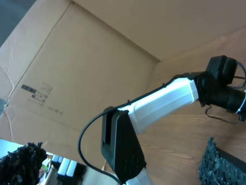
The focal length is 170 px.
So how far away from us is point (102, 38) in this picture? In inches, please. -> Depth: 40 inches.
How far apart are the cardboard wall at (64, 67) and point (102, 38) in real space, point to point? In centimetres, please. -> Around 30 centimetres, point to point.
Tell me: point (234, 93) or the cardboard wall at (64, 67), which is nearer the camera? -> point (234, 93)
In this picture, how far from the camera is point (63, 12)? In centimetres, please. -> Maybe 94 centimetres.
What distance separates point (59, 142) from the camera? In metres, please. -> Estimated at 0.84 metres.
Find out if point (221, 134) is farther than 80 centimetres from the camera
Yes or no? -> no
